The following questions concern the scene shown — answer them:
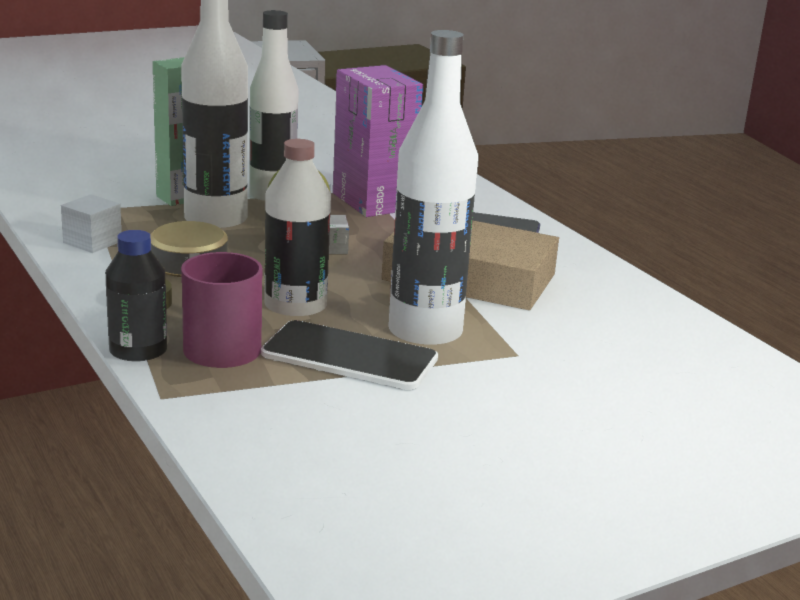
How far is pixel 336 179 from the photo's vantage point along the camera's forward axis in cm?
157.3

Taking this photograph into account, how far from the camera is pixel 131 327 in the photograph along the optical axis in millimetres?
1138

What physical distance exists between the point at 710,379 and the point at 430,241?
0.302 metres

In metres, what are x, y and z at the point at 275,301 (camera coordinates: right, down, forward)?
(-0.128, 0.002, 1.259)

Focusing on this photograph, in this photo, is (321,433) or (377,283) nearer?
(321,433)

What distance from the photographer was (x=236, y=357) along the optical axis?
1.151 metres

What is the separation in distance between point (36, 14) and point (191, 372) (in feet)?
4.335

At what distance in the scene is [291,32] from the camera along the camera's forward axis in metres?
3.835

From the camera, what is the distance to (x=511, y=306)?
1.308 metres

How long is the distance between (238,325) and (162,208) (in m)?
0.419

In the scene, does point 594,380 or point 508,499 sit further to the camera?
point 594,380

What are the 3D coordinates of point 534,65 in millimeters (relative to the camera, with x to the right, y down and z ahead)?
(453, -790, 4138)

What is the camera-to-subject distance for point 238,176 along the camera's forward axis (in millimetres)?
1449

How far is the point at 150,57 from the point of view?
84.78 inches

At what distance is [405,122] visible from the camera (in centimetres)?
149.2

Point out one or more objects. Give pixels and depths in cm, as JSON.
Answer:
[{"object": "mug", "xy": [222, 309], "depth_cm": 112.6}]

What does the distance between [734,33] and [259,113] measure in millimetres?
3201
